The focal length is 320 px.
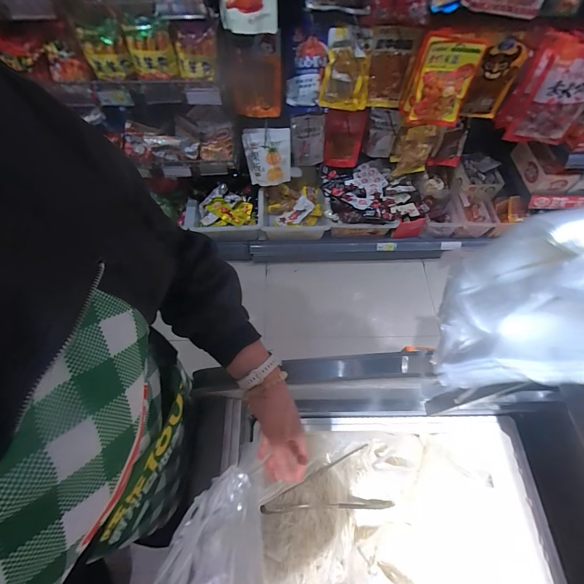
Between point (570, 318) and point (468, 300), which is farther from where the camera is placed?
point (468, 300)

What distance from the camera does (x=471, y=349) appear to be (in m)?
0.280

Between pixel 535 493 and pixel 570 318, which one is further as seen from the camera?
pixel 535 493

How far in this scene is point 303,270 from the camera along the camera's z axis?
5.323 feet

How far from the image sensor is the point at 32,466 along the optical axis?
0.627ft

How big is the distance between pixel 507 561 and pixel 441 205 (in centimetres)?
126.7

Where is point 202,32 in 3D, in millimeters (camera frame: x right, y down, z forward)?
(-247, -717, 877)

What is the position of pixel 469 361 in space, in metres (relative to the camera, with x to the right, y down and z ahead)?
(0.147, 0.057, 0.263)

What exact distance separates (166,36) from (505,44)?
975 millimetres

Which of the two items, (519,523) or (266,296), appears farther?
(266,296)

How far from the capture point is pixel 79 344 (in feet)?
0.738

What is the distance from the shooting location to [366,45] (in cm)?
98.1

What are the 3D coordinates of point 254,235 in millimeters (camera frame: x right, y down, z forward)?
(-178, -271, 1513)

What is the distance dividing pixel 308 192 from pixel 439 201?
24.06 inches

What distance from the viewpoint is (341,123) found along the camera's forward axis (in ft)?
4.243

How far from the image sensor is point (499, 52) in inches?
37.10

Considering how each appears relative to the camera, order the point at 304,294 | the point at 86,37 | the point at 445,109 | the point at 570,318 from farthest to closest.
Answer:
the point at 304,294 → the point at 445,109 → the point at 86,37 → the point at 570,318

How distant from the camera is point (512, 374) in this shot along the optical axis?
0.766 ft

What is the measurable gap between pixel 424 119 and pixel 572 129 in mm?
466

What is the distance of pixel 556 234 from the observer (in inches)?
8.43

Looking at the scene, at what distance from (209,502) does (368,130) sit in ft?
4.490

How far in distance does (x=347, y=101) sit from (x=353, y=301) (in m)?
0.846

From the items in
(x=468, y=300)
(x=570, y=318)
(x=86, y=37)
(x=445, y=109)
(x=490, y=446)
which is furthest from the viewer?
(x=445, y=109)
